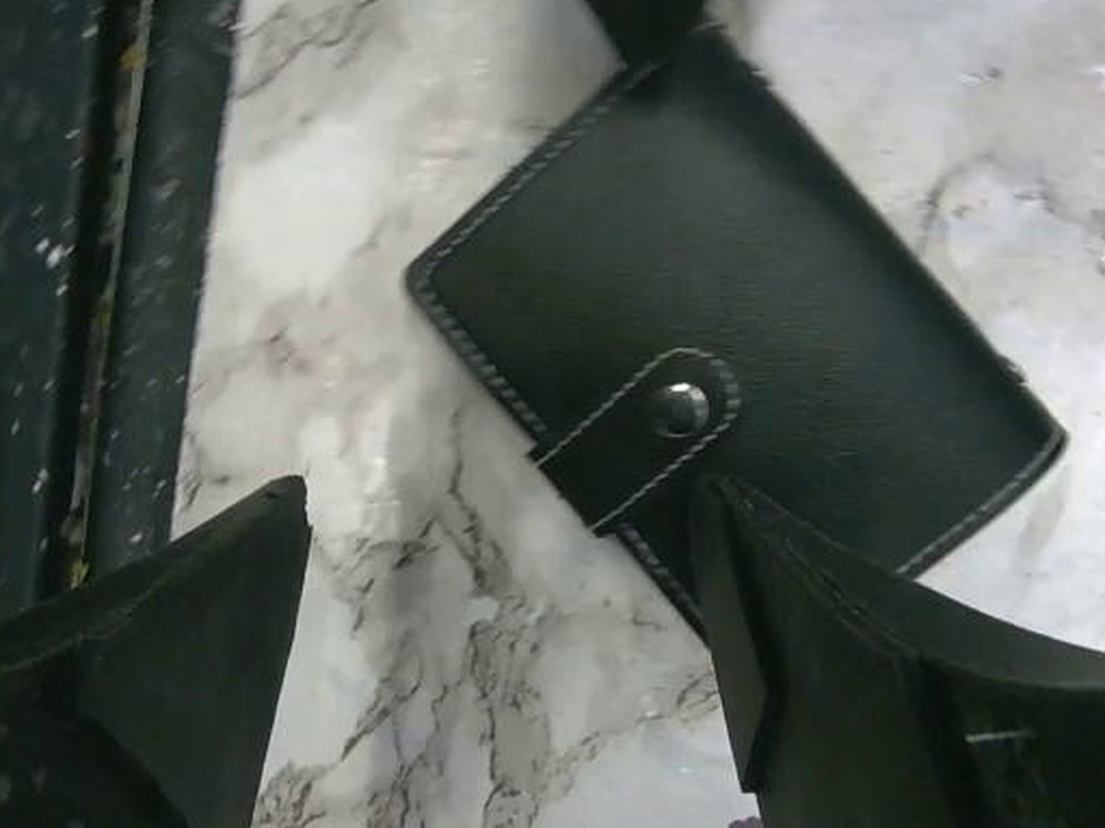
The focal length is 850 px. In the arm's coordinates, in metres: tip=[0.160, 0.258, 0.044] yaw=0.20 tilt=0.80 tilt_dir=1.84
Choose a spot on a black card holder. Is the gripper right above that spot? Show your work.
Black card holder: at (675, 290)
Spot straight below the gripper: (522, 469)
Offset right in the image ~ 0.031 m
Offset up in the image ~ 0.037 m
Image right, in the arm's axes = (cos(yaw), sin(yaw)) = (cos(0.20), sin(0.20)) = (0.980, 0.199)
Image up, in the arm's axes = (-sin(yaw), cos(yaw)) = (-0.199, 0.980)
Move = offset right * image right + offset up * image up = 0.031 * (0.980, 0.199) + 0.037 * (-0.199, 0.980) = (0.023, 0.042) m
New position = tip + move = (0.160, 0.258) + (0.023, 0.042) = (0.183, 0.300) m
Length of the move = sqrt(0.023**2 + 0.042**2) = 0.048 m
Lined up (within 0.02 m)? 0.048 >= 0.02, so no
